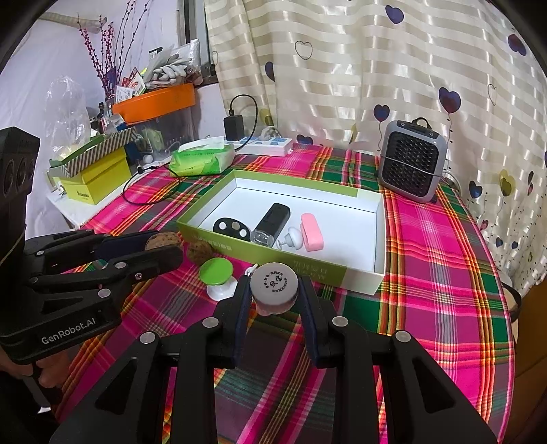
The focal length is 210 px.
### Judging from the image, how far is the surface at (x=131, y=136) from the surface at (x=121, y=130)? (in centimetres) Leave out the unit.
10

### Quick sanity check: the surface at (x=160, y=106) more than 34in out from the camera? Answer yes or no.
no

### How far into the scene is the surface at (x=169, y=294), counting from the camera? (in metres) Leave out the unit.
0.20

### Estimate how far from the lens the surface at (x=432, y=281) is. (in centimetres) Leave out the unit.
19

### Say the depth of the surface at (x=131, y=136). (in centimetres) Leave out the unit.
42

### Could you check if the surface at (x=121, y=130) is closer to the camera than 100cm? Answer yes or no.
yes

